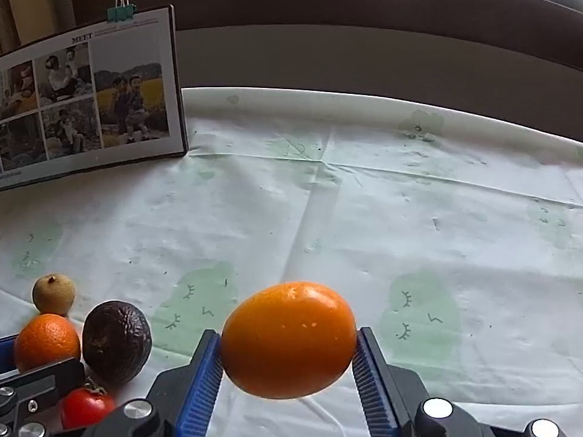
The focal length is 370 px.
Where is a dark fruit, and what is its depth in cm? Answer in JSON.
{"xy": [115, 328], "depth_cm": 15.7}
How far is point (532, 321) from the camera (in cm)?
17.7
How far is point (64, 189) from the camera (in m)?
0.298
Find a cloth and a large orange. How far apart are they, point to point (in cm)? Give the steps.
Cloth: pixel (536, 271), depth ≈ 20.4 cm
Large orange: pixel (289, 339), depth ≈ 10.2 cm
Difference in the image plane ≈ 16.4 cm
Depth difference = 20.4 - 10.2 = 10.2 cm
Distance = √(difference in the image plane² + depth difference²) = √(16.4² + 10.2²) = 19.3 cm
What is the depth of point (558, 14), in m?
0.422
